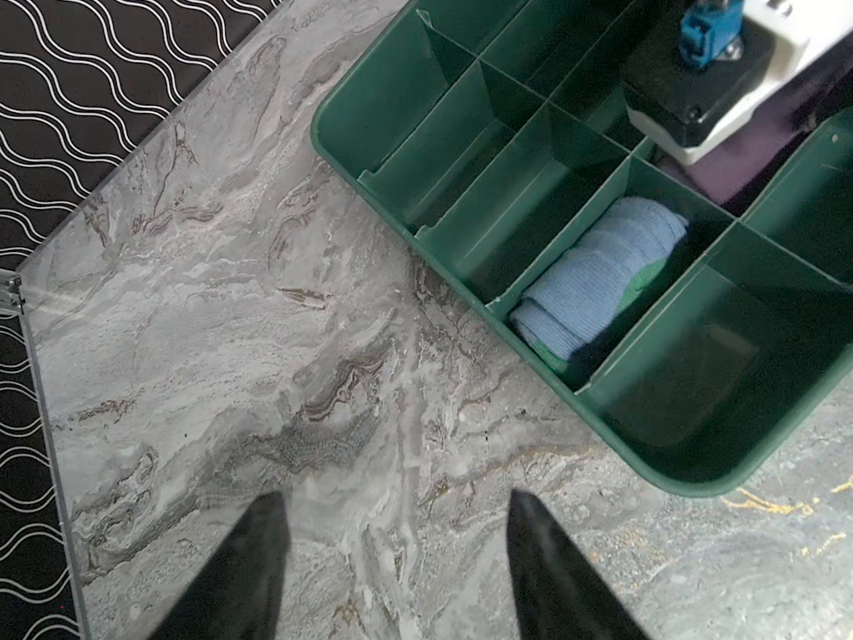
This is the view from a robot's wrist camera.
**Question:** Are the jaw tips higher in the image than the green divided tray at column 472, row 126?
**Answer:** No.

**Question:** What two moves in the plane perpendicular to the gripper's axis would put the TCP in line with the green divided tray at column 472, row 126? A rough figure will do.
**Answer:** 0.06 m to the right; 0.03 m up.

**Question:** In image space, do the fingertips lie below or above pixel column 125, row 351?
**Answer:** Below.

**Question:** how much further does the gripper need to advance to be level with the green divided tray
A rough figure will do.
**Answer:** About 0.27 m.

